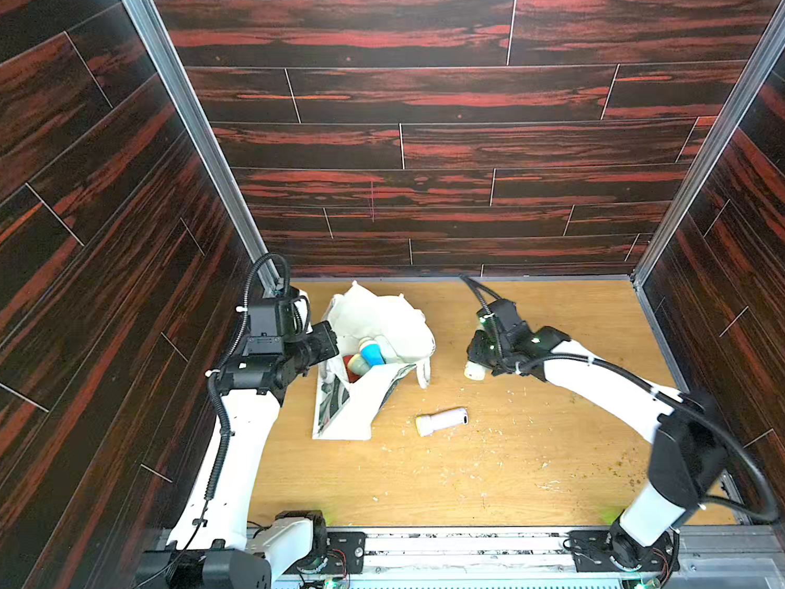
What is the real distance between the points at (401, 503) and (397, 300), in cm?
43.9
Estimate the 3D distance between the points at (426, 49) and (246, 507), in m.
0.799
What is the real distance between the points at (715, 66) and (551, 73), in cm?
33.8
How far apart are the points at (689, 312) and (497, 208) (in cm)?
57.7
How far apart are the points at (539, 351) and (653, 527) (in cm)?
32.0
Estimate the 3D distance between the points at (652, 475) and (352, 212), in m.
0.893
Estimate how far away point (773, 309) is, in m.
0.750
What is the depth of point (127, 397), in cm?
68.5
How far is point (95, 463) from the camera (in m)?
0.622
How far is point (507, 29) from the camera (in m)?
0.725
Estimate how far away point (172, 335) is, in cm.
80.5
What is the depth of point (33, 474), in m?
0.526
